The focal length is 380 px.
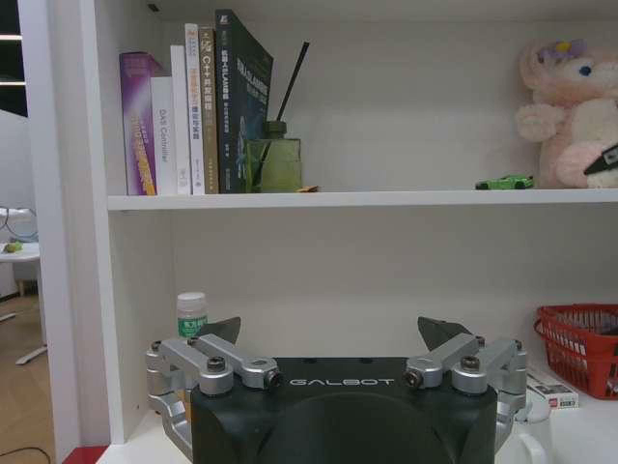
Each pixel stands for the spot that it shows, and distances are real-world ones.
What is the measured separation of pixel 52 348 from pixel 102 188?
338mm

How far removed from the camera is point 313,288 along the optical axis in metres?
0.746

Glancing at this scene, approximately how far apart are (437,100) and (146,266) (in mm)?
600

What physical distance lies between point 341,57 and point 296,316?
0.499 m

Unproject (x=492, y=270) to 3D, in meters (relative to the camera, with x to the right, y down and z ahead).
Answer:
(0.361, 0.065, 0.752)

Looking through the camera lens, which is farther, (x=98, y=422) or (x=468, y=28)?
(x=98, y=422)

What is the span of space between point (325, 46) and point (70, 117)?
0.497m

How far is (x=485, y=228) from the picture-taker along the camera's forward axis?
29.28 inches

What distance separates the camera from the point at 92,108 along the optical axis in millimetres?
419

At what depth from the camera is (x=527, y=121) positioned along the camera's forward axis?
632 mm

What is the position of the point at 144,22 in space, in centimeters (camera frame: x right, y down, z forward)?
(-27.0, -34.8, 61.3)

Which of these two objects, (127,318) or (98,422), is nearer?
(127,318)

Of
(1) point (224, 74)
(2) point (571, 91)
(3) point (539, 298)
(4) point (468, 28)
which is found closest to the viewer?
(1) point (224, 74)

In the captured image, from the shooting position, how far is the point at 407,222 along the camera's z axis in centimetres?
73.9

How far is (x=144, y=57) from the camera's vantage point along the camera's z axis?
1.734 feet

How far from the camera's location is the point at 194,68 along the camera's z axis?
526 millimetres

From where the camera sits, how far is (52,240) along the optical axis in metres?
0.724

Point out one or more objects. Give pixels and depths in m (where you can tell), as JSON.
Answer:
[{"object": "red basket", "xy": [581, 347], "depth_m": 0.624}, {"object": "small box", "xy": [552, 392]}, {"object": "green reed-diffuser jar", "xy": [274, 159], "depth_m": 0.601}, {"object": "books", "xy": [194, 106], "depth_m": 0.531}]
